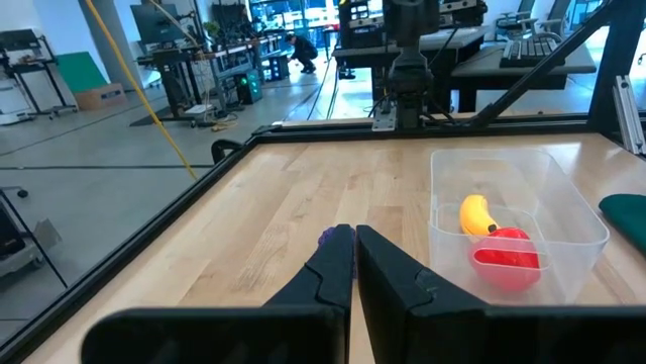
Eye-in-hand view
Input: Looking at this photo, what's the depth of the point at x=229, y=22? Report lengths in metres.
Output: 4.615 metres.
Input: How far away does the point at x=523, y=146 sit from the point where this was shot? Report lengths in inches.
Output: 24.3 inches.
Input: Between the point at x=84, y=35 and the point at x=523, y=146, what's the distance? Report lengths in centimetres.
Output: 721.0 centimetres.
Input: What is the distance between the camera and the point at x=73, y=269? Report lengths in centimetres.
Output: 184.5 centimetres.
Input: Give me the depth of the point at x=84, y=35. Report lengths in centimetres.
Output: 560.3 centimetres.
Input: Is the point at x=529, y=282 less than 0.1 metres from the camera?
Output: No.
